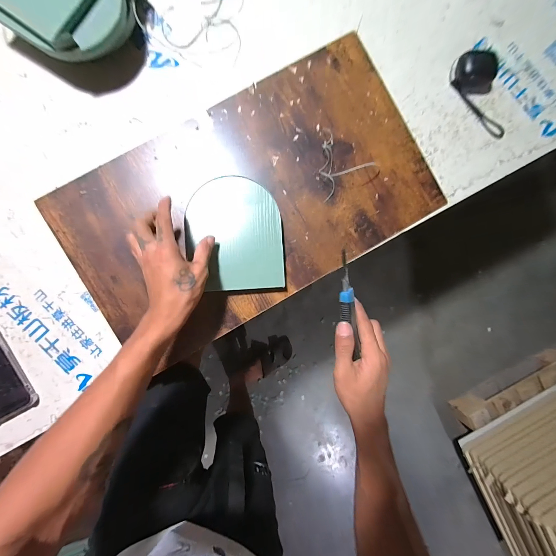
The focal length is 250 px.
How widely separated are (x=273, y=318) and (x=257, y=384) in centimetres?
33.3

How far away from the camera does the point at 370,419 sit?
11.89 inches

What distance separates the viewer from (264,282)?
38.5 centimetres

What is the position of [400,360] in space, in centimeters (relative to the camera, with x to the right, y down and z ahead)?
(66.9, 44.9, 136.5)

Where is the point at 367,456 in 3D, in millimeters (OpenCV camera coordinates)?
(110, 219, 306)

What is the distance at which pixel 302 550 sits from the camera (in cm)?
114.8

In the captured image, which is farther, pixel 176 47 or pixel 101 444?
pixel 176 47

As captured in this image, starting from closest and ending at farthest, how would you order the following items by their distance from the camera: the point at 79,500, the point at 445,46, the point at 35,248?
the point at 79,500 < the point at 35,248 < the point at 445,46

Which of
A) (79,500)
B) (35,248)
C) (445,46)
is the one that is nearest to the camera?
(79,500)

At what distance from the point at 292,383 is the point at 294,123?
115.9 cm

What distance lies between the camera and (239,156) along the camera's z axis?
0.40m

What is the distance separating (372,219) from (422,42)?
12.19 inches

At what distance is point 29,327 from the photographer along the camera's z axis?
38.2 cm

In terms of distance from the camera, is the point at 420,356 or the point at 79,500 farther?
the point at 420,356

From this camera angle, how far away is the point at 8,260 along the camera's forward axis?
382 mm

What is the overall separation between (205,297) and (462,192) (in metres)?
0.50

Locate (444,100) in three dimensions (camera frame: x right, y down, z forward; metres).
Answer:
(0.280, -0.299, 0.420)

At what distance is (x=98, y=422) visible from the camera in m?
0.26

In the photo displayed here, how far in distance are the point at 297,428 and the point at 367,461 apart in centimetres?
109.7

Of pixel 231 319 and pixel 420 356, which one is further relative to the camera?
pixel 420 356

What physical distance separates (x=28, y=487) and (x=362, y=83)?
2.103 feet

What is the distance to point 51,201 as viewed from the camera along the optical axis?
1.239ft

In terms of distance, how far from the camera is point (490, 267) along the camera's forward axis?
1.31m
